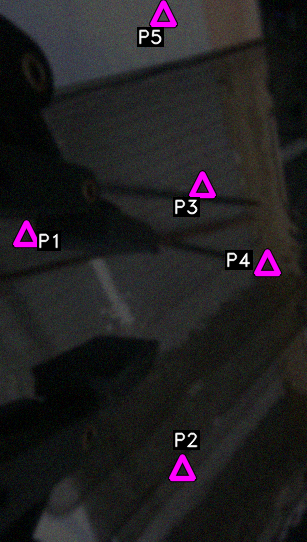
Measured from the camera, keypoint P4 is 10.3 in away.
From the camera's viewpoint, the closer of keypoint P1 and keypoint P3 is keypoint P1.
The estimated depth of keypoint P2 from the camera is 11.0 in.
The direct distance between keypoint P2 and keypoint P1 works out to 10.7 in.
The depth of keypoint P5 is 7.3 in.
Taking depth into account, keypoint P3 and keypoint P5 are 4.6 in apart.
